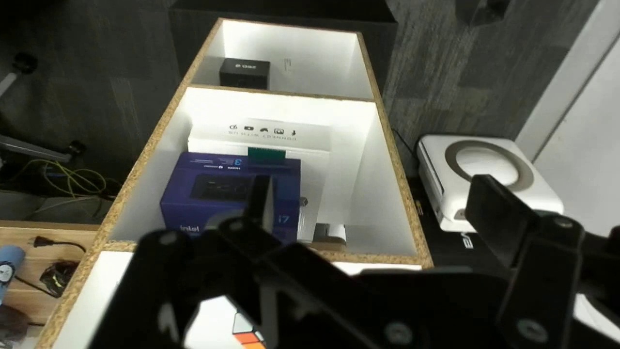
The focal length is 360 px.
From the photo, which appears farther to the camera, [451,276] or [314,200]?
[314,200]

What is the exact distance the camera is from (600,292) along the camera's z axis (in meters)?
0.114

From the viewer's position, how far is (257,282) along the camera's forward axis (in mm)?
98

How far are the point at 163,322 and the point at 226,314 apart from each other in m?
0.301

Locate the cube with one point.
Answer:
(247, 338)

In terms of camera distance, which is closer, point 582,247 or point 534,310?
point 534,310

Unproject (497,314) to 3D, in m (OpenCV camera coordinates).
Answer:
(0.037, 0.028, 0.071)

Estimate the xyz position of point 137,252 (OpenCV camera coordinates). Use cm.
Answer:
(-4.8, 2.1, 9.9)

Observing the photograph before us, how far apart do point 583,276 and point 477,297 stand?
0.057 meters

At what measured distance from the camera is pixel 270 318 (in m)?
0.100

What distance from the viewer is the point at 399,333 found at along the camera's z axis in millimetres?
66

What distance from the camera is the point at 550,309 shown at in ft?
0.234

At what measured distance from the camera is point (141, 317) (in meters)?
0.077

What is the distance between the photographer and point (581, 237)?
11.1 cm

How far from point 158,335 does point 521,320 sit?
0.237 ft

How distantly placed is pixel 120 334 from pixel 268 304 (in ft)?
0.122

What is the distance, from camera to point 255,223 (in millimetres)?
116

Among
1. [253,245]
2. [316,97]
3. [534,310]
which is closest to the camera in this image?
[534,310]
